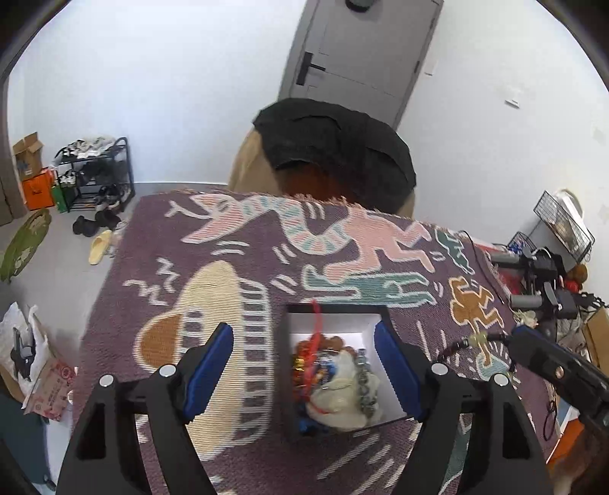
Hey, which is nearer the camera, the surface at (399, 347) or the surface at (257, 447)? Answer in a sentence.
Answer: It's the surface at (399, 347).
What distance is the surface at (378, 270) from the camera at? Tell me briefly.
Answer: 35.1 cm.
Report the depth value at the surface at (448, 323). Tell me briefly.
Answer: 30.9 cm, roughly.
